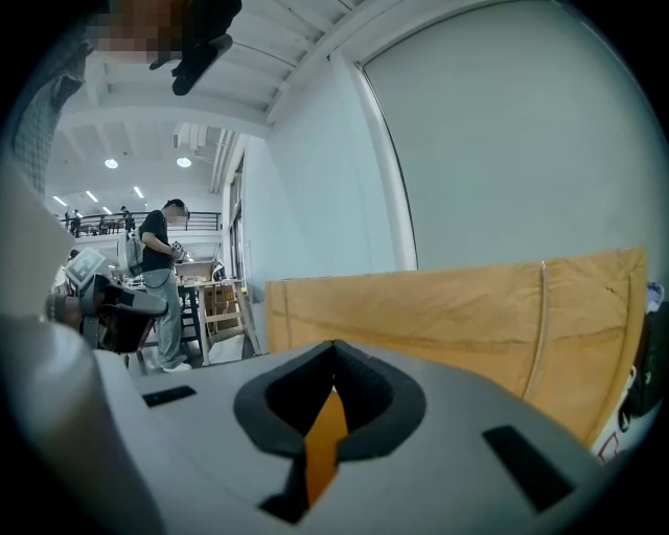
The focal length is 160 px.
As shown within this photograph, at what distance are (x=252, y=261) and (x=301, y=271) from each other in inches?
49.14

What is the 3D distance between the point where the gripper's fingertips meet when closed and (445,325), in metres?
0.440

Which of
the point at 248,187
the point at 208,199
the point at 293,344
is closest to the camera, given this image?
the point at 293,344

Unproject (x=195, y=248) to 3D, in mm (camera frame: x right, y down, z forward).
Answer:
(-5277, -666, 4850)

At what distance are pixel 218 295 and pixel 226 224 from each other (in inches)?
155.83

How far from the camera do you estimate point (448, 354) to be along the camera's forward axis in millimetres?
369

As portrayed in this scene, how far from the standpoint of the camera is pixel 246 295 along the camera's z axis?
2.231 metres

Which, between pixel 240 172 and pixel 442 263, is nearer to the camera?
pixel 442 263

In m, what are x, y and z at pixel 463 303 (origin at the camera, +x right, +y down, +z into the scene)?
(0.343, 0.101, 0.346)

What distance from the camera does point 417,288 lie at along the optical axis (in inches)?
17.34

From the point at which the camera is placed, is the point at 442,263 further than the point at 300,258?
No

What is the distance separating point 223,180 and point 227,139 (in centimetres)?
190.2

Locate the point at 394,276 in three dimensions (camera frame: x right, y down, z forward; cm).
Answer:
(19.7, 3.5, 50.0)

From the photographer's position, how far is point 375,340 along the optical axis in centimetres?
55.5

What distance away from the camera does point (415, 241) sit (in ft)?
2.019

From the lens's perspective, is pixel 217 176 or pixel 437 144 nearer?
pixel 437 144

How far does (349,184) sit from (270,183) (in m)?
1.059

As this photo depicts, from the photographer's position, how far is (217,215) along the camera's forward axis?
5.290 m

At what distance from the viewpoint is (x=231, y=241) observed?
4.549 m

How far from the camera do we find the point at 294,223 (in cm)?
106.7

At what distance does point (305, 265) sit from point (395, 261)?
1.978ft

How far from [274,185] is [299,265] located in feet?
2.723

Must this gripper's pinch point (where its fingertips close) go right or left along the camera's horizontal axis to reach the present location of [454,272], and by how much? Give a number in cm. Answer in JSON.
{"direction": "right", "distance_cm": 33.2}

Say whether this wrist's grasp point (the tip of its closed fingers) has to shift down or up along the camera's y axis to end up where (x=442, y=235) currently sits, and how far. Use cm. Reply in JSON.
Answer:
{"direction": "up", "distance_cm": 17.0}

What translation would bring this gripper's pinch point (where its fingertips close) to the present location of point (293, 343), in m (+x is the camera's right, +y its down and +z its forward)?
(-0.279, 0.484, 0.900)

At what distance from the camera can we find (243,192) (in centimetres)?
217.6

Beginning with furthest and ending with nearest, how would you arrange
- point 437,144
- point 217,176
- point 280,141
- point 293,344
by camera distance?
point 217,176 > point 280,141 > point 293,344 > point 437,144
